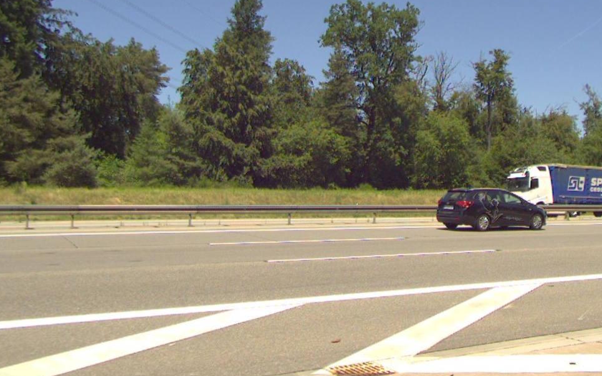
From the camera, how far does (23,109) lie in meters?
56.2

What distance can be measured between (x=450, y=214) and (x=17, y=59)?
5123 cm

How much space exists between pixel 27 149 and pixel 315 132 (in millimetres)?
30223

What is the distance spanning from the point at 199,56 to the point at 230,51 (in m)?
4.65

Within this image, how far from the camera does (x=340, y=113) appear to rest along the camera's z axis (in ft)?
243

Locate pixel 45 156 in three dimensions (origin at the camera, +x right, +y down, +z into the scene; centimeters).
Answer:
(-2310, -273, 5623)

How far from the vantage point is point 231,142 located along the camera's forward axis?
6809 cm

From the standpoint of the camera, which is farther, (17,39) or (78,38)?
(78,38)

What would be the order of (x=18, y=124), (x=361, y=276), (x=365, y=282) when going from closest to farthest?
1. (x=365, y=282)
2. (x=361, y=276)
3. (x=18, y=124)

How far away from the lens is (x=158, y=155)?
209ft

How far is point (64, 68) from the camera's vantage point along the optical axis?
70633mm

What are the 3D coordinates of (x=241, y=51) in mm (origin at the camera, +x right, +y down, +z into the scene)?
(-6785, -14994, 70426)

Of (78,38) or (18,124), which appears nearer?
(18,124)

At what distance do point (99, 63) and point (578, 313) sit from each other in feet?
235

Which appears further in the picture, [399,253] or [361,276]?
[399,253]

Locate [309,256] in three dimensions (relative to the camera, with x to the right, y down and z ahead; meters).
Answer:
(0.18, 1.32, 12.31)

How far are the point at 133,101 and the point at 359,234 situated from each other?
6417 centimetres

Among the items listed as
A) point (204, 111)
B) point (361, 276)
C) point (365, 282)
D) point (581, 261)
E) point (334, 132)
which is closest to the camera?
point (365, 282)

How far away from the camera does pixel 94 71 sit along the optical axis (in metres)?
69.3

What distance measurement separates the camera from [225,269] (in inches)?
408

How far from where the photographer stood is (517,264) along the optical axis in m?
11.4

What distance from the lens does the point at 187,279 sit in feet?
30.3

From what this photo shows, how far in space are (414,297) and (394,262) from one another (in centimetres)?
353
